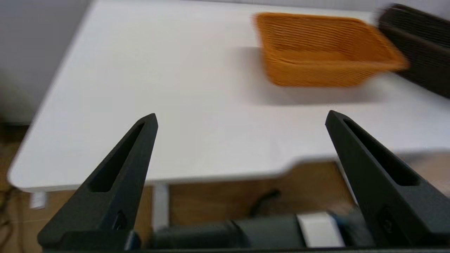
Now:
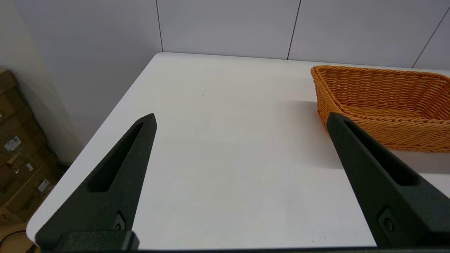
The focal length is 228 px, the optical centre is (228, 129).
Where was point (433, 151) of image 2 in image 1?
[345, 86]
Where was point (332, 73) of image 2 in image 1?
[273, 20]
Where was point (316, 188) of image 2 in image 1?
[254, 123]
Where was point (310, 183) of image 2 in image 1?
[249, 119]
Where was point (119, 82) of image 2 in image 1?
[56, 31]
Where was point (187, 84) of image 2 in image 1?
[134, 34]
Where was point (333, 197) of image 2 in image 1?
[266, 128]
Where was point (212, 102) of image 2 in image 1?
[162, 53]
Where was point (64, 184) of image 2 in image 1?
[32, 140]
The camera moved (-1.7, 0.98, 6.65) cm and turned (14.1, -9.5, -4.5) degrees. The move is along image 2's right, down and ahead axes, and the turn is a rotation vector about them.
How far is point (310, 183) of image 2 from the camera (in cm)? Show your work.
In image 1: (249, 119)
Lens distortion: small
Without the rotation = (249, 119) rotated by (-14.1, 9.5, 4.5) degrees = (288, 180)
Parallax in x = 288 - 310 = -22 px
Pixels from centre = 288 - 228 = 60 px
Depth = (focal length * move right - pixels from centre * move ahead) / parallax = (228 * (-1.7) - 60 * 6.65) / (-22) = (-387.6 - 399) / (-22) = -786.6 / (-22) = 35.8 cm
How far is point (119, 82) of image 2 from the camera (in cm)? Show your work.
In image 1: (56, 31)
Lens distortion: small
Without the rotation = (56, 31) rotated by (-14.1, 9.5, 4.5) degrees = (123, 89)
Parallax in y = 89 - 82 = 7 px, too small to triangulate
Estimated depth ≈ 80.0 cm
